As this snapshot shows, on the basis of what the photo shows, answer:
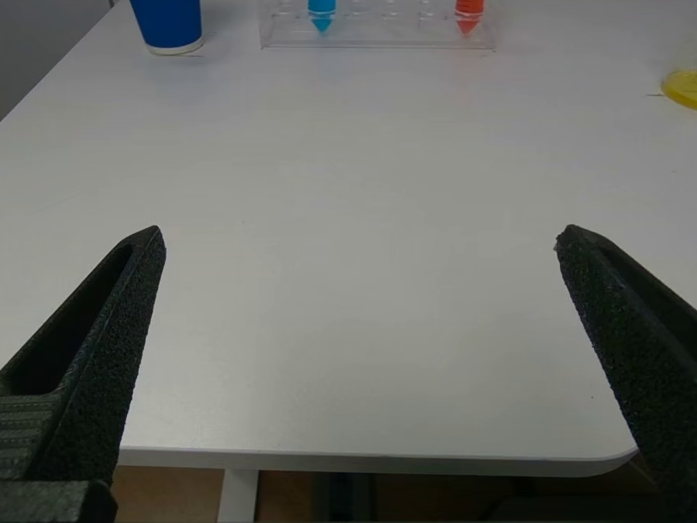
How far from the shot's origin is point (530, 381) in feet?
0.796

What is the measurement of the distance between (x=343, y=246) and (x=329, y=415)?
110 mm

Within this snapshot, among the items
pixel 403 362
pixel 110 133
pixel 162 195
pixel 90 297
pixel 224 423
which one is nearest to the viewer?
pixel 90 297

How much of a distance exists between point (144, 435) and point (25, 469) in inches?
6.70

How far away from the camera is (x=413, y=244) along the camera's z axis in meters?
0.306

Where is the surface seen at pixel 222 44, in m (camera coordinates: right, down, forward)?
(-0.136, -0.233, 0.526)

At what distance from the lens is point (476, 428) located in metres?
0.225

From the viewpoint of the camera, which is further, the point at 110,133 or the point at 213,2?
the point at 213,2

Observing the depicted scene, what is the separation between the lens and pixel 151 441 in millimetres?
215

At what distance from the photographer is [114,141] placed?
38.4 cm

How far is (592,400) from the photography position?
9.30 inches

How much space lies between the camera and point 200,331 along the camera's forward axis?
0.257m

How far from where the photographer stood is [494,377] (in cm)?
24.3

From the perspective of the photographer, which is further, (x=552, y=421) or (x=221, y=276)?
(x=221, y=276)

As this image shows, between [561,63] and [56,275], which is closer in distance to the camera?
[56,275]

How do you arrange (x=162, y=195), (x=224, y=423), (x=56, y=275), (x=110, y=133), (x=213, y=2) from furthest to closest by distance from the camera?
(x=213, y=2), (x=110, y=133), (x=162, y=195), (x=56, y=275), (x=224, y=423)

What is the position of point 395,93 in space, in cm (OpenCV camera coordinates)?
(4.2, -15.1, 44.9)

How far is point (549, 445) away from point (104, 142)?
14.50 inches

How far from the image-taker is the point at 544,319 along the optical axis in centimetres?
26.8

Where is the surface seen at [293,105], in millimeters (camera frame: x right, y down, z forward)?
(-48, -135, 429)

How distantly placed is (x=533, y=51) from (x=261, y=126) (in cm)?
30.9

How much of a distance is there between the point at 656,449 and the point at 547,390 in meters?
0.161

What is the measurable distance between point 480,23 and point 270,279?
406 mm
